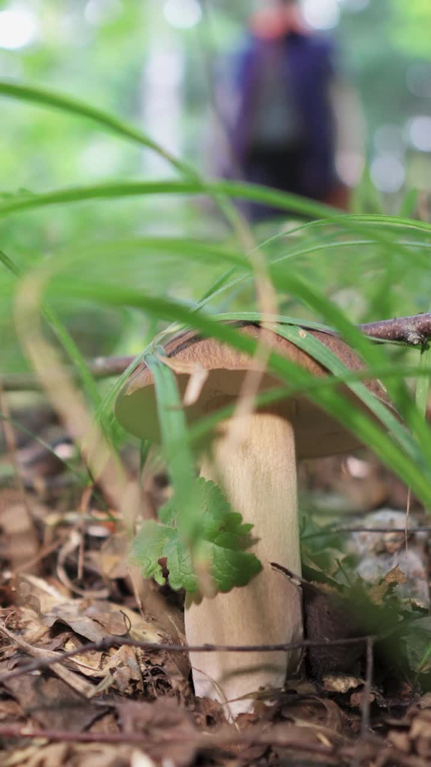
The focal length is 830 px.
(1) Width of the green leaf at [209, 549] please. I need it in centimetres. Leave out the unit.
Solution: 4.0
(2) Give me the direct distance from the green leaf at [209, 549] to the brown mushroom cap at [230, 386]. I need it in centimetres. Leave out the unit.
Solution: 5.6
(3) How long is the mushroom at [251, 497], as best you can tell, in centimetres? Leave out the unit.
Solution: 13.3
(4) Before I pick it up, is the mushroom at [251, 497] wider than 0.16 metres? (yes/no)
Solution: no
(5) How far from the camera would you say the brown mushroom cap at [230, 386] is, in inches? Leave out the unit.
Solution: 11.5
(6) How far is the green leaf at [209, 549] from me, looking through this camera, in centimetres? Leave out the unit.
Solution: 27.6
